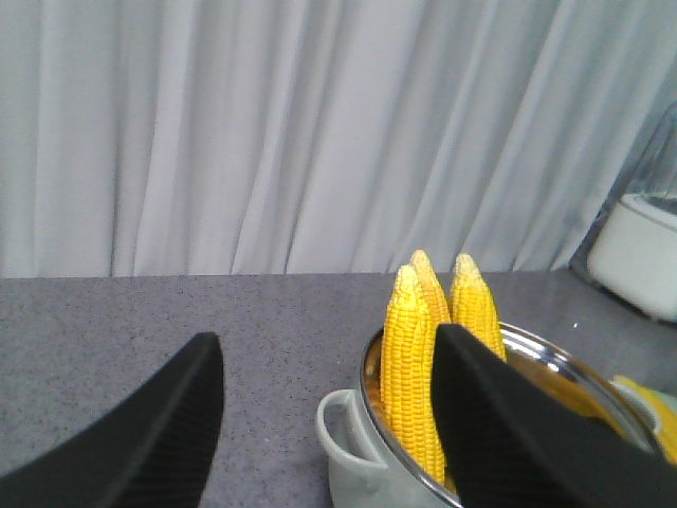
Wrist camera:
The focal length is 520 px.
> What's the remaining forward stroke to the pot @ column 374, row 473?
It's 170 millimeters.
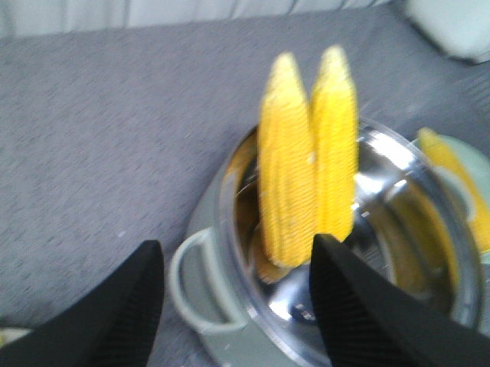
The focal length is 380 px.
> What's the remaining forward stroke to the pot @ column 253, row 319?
It's 92 millimeters.
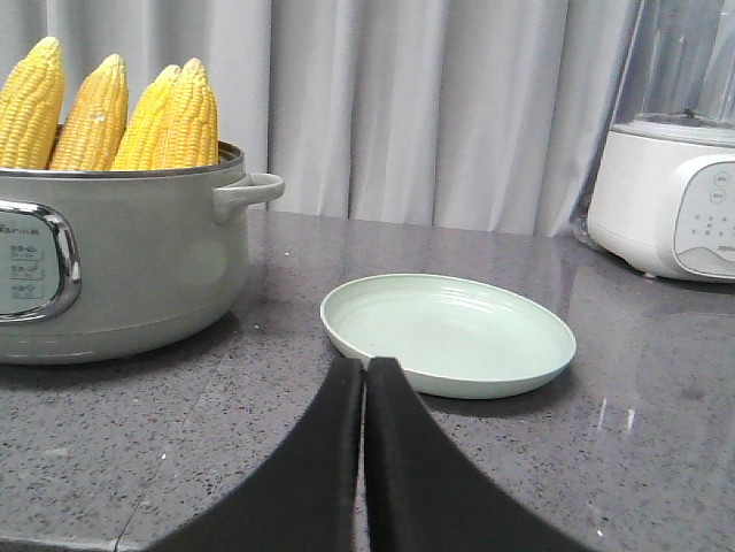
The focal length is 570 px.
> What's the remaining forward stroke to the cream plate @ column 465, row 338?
It's 312 millimeters.
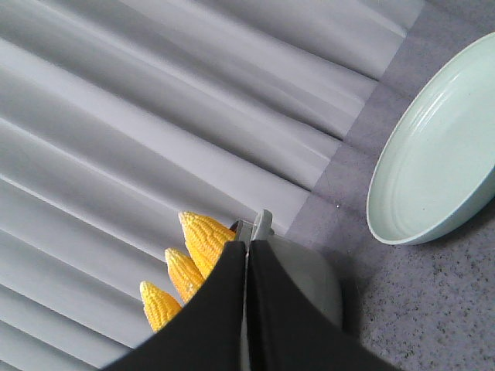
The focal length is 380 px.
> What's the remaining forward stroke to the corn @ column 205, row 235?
It's 290 millimeters.
